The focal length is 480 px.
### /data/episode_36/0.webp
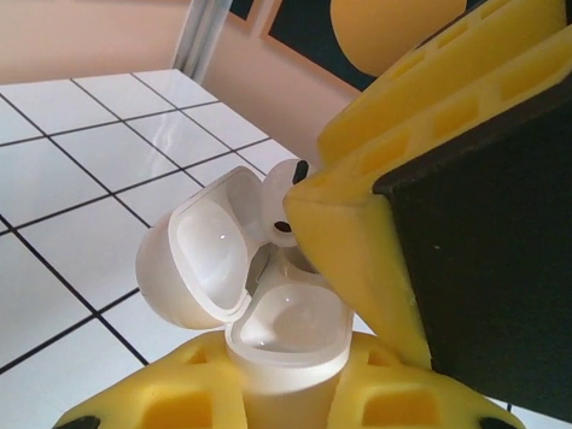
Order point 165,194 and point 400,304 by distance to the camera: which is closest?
point 400,304
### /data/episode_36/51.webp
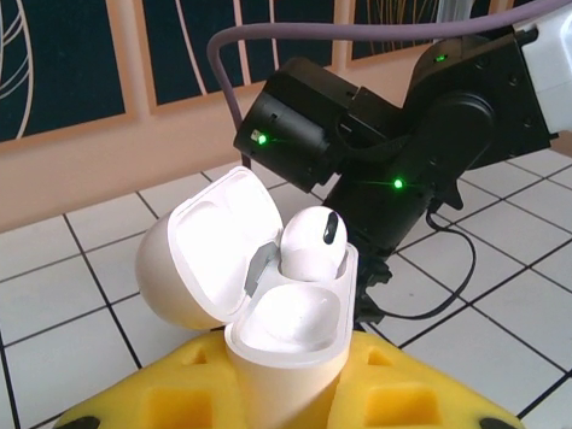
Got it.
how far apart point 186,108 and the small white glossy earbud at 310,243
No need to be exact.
59cm
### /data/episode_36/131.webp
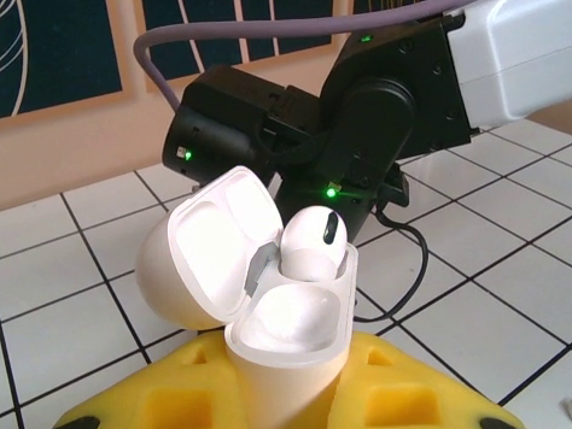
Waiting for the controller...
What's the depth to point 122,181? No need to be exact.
63cm
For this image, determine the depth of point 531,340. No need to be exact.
42cm
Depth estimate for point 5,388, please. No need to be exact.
37cm
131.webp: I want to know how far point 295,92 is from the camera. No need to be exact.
28cm
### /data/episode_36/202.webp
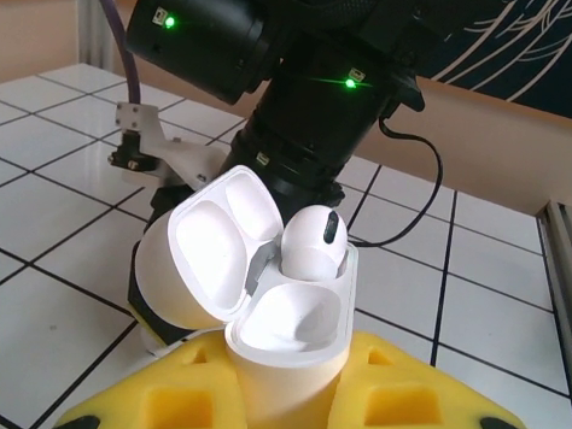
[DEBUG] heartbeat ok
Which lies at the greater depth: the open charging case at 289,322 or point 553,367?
point 553,367
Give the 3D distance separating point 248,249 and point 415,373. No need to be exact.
4cm
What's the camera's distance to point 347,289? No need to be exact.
10cm
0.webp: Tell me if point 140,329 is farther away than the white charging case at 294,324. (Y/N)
Y
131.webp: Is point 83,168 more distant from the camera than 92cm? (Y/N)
N
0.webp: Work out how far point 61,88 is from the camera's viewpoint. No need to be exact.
55cm
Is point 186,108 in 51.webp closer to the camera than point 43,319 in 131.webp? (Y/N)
N
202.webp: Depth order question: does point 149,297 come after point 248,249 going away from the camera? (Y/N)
N
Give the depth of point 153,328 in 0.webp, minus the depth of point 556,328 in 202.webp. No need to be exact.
-7cm
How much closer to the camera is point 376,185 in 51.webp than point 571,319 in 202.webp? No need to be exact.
16cm
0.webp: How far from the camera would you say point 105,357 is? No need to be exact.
32cm
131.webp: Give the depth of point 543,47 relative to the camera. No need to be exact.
20cm
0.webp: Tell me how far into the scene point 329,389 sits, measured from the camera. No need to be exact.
8cm
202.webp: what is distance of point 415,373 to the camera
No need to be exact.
8cm
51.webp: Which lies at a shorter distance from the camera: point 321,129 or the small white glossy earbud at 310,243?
the small white glossy earbud at 310,243
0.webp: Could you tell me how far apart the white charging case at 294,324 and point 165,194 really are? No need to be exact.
41cm
